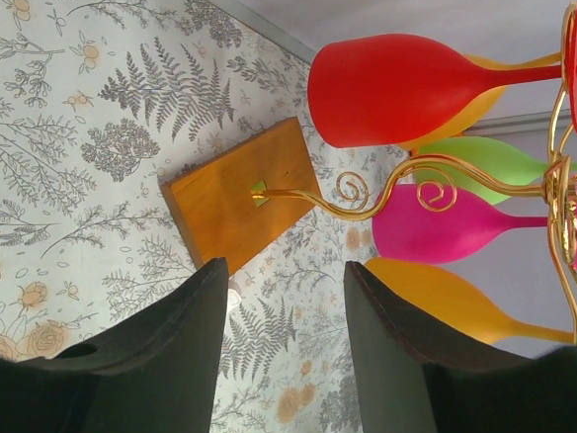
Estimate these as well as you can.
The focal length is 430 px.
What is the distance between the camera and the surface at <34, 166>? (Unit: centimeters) About 33.7 cm.
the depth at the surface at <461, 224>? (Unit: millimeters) About 370 mm.
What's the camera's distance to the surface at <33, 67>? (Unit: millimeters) About 336 mm.
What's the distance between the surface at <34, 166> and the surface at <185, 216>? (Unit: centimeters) About 13.6 cm.
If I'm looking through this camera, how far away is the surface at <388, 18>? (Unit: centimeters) About 52.5 cm.
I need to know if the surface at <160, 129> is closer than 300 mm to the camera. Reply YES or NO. NO.
